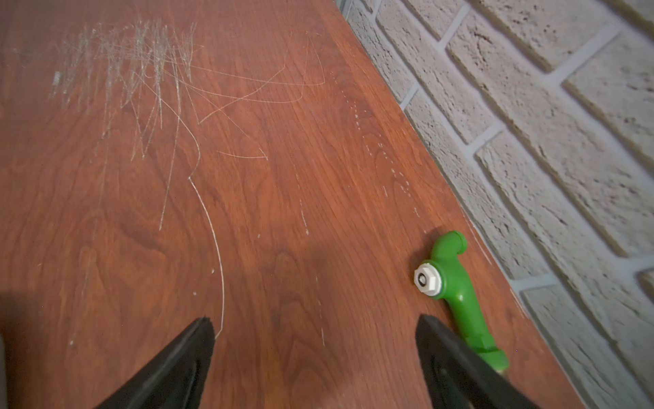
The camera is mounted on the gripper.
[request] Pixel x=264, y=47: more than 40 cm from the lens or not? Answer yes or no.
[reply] No
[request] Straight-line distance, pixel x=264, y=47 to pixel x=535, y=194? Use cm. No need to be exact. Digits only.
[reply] 34
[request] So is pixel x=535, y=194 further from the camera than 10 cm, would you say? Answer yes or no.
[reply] Yes
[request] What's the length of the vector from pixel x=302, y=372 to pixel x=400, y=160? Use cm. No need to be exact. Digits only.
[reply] 22
